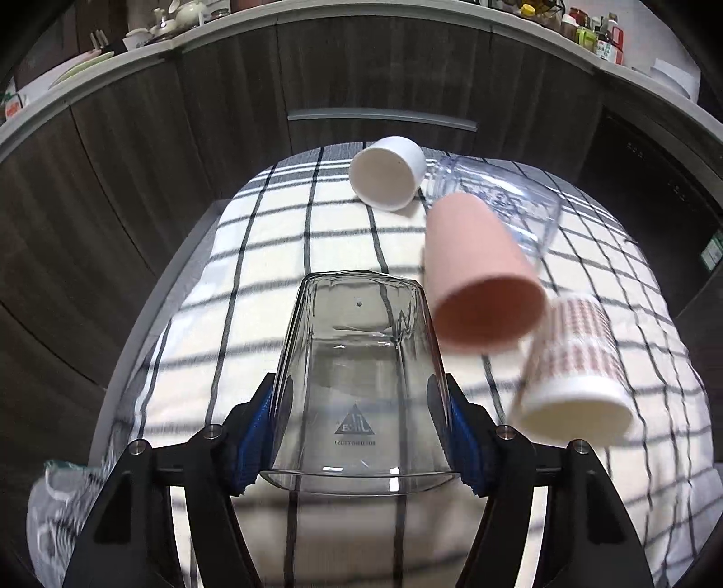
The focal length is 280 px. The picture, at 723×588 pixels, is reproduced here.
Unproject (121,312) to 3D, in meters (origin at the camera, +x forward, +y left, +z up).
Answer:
(0.598, 0.702, -0.018)

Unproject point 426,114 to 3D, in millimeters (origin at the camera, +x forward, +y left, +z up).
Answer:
(681, -208, 587)

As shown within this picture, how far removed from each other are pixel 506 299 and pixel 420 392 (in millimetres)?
96

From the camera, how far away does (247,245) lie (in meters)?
0.243

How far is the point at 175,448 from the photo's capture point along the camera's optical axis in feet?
0.212

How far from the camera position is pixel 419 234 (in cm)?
25.1

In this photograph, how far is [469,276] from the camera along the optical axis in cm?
13.0

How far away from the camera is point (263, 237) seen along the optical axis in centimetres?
25.0

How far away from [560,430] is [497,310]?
0.286ft

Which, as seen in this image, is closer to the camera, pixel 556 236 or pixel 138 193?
pixel 556 236

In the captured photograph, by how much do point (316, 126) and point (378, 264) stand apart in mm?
776

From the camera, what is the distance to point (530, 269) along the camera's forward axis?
0.132 metres

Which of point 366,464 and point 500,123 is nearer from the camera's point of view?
point 366,464

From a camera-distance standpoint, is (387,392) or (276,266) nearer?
(387,392)

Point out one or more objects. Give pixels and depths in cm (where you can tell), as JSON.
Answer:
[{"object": "clear cup", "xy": [359, 376]}, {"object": "checked cloth", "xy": [271, 253], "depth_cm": 23.5}]

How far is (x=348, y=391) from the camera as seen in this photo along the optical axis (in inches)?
3.99

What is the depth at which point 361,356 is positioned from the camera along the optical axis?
108mm

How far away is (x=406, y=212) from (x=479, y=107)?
0.692m
